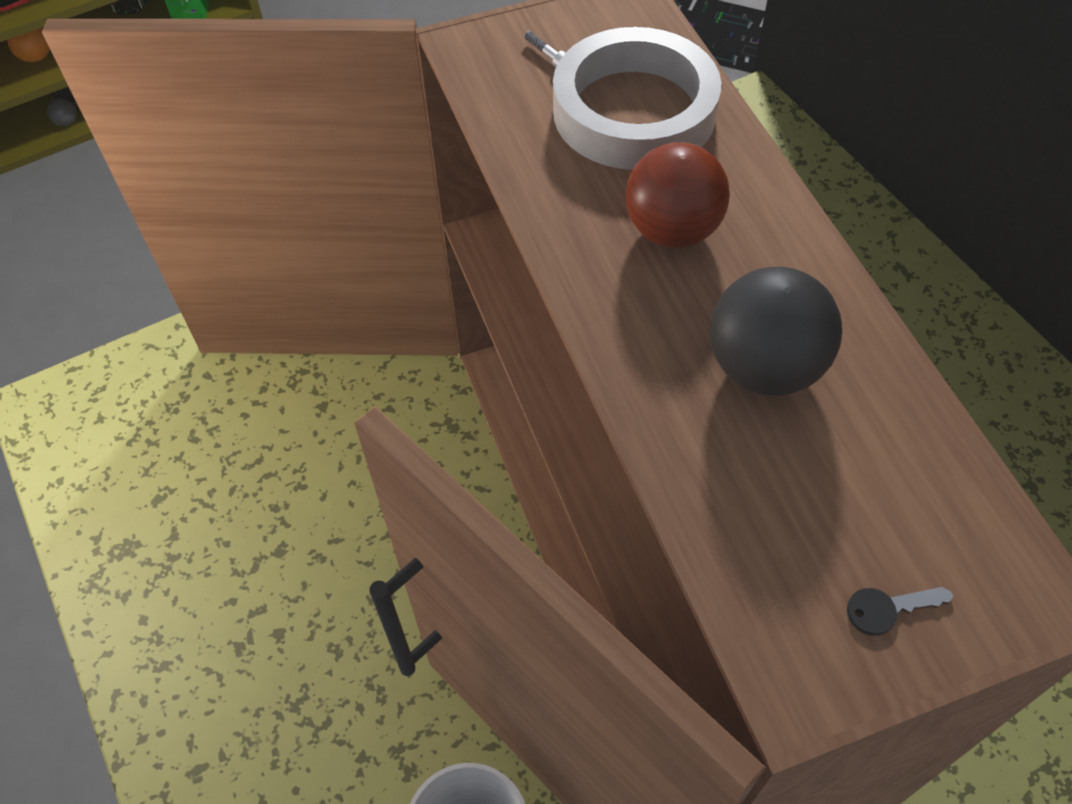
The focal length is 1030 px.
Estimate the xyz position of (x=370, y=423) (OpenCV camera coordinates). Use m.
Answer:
(-0.084, 0.011, 0.521)

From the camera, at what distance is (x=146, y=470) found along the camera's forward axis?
942mm

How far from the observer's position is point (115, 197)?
209.4 centimetres

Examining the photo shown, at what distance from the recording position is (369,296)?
0.929m

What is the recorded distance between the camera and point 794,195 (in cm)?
60.3

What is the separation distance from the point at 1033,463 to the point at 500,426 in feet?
1.591

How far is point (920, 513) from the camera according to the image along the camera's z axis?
489 millimetres

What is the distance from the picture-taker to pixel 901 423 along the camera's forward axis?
51.6 cm

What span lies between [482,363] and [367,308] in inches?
4.91

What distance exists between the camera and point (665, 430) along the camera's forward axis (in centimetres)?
51.6

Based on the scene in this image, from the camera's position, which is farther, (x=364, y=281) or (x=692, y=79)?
(x=364, y=281)

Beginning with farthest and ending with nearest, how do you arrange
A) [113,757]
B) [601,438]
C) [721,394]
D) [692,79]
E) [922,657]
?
[113,757]
[601,438]
[692,79]
[721,394]
[922,657]

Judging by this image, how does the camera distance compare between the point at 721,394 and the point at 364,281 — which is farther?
the point at 364,281

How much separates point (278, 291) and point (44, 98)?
5.421ft

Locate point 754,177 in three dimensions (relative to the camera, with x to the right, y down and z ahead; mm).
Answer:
(130, -134, 611)

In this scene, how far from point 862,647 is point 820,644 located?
1.8 centimetres

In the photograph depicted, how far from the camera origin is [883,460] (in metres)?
0.505
